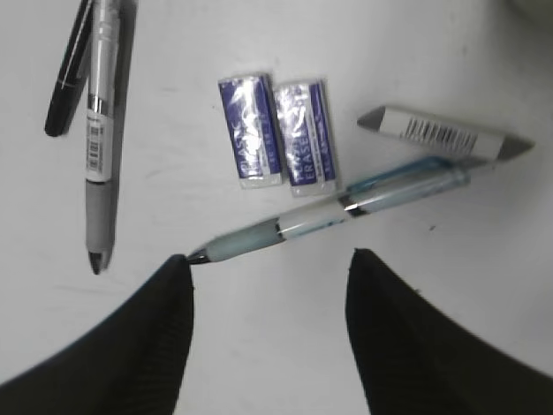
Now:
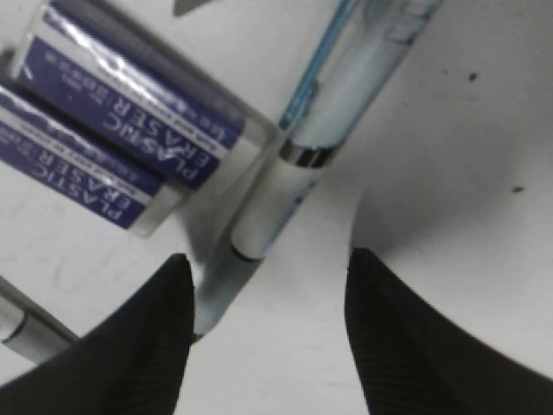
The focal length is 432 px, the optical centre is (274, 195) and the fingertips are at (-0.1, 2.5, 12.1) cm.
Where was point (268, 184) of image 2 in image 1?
[322, 207]
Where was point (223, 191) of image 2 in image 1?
[303, 194]
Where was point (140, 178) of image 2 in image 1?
[274, 161]
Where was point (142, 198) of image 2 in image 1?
[265, 170]
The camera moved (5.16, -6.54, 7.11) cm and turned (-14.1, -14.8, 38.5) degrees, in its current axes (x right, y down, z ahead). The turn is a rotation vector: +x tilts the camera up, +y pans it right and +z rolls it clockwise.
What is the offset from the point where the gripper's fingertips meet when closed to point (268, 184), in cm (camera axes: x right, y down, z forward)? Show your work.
In image 1: (322, 207)
Lens distortion: small
Without the rotation = (322, 207) rotated by (14.1, 14.8, -38.5) degrees = (396, 29)
Shift in y = 29 - 184 = -155 px
Pixels from centre = 29 - 195 = -166 px
Depth = (focal length * move down - pixels from centre * move ahead) / shift = (432 * (-6.54) - (-166) * 7.11) / (-155) = (-2825.28 - (-1180.26)) / (-155) = -1645.02 / (-155) = 10.6 cm
Right of the camera = (x - centre x) * depth / focal length = (268 - 274) * 10.6 / 432 = -0.1 cm
Down from the camera = (y - centre y) * depth / focal length = (184 - 195) * 10.6 / 432 = -0.3 cm
Offset = (right, down, depth) - fingertips = (-0.1, -0.3, 10.6) - (-0.1, 2.5, 12.1) = (0.0, -2.8, -1.5) cm
If I closed now, would that point be between the fingertips? no
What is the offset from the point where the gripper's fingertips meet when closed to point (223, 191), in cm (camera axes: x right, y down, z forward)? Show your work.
In image 1: (303, 194)
Lens distortion: small
Without the rotation = (303, 194) rotated by (14.1, 14.8, -38.5) degrees = (370, 32)
Shift in y = 32 - 191 = -159 px
Pixels from centre = 32 - 195 = -163 px
Depth = (focal length * move down - pixels from centre * move ahead) / shift = (432 * (-6.54) - (-163) * 7.11) / (-159) = (-2825.28 - (-1158.93)) / (-159) = -1666.35 / (-159) = 10.5 cm
Right of the camera = (x - centre x) * depth / focal length = (223 - 274) * 10.5 / 432 = -1.2 cm
Down from the camera = (y - centre y) * depth / focal length = (191 - 195) * 10.5 / 432 = -0.1 cm
Offset = (right, down, depth) - fingertips = (-1.2, -0.1, 10.5) - (-0.1, 2.5, 12.1) = (-1.1, -2.6, -1.6) cm
If I closed now, would that point be between the fingertips? no
